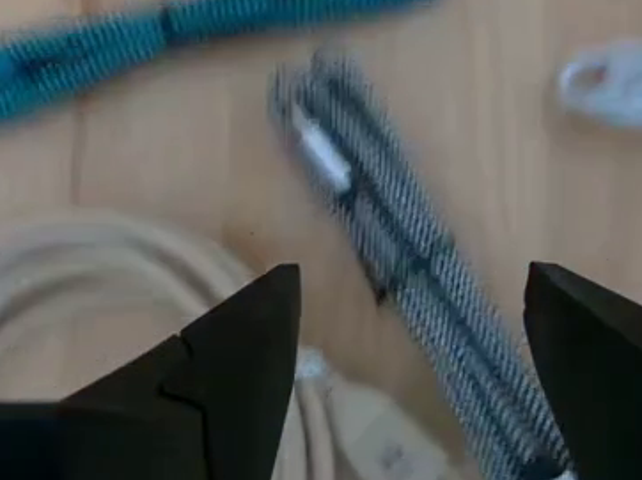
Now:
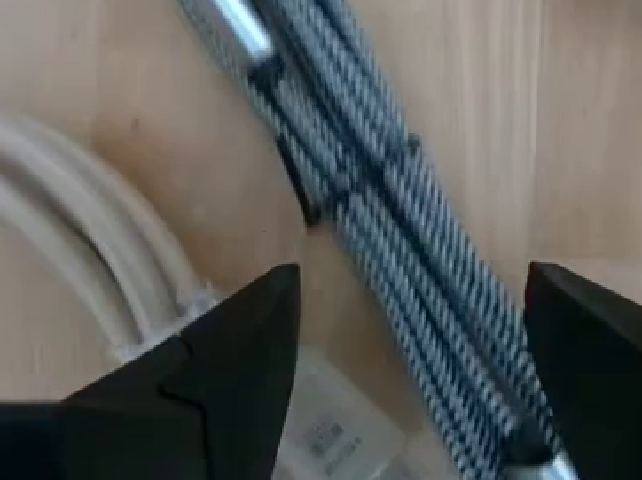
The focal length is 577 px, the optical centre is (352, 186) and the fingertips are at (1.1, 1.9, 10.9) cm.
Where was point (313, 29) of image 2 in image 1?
[377, 162]
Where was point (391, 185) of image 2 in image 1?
[435, 272]
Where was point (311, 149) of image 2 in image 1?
[377, 249]
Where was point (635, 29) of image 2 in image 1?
[617, 157]
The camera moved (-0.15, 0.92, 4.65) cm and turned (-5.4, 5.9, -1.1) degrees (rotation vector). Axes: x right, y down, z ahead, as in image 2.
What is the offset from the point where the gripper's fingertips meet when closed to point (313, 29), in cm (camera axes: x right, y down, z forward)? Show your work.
In image 1: (377, 162)
Lens distortion: small
With the camera's turn undone = (377, 162) rotated by (5.4, -5.9, 1.1) degrees = (318, 107)
Parallax in y = 107 - 29 = 78 px
Pixels from centre = 107 - 186 = -79 px
Depth = (focal length * move down - pixels from centre * move ahead) / parallax = (577 * 0.92 - (-79) * 4.65) / 78 = (530.84 - (-367.35)) / 78 = 898.19 / 78 = 11.5 cm
Right of the camera = (x - centre x) * depth / focal length = (313 - 352) * 11.5 / 577 = -0.8 cm
Down from the camera = (y - centre y) * depth / focal length = (29 - 186) * 11.5 / 577 = -3.1 cm
Offset = (right, down, depth) - fingertips = (-0.8, -3.1, 11.5) - (1.1, 1.9, 10.9) = (-1.9, -5.0, 0.6) cm
Between the fingers? no
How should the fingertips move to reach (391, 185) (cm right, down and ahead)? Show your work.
In image 1: (435, 272)
Lens distortion: small
With the camera's turn undone = (435, 272) rotated by (5.4, -5.9, 1.1) degrees = (373, 217)
Parallax in y = 217 - 185 = 32 px
Pixels from centre = 217 - 186 = 31 px
Depth = (focal length * move down - pixels from centre * move ahead) / parallax = (577 * 0.92 - 31 * 4.65) / 32 = (530.84 - 144.15) / 32 = 386.69 / 32 = 12.1 cm
Right of the camera = (x - centre x) * depth / focal length = (391 - 352) * 12.1 / 577 = 0.8 cm
Down from the camera = (y - centre y) * depth / focal length = (185 - 186) * 12.1 / 577 = 0.0 cm
Offset = (right, down, depth) - fingertips = (0.8, 0.0, 12.1) - (1.1, 1.9, 10.9) = (-0.3, -1.9, 1.2) cm
Between the fingers? no
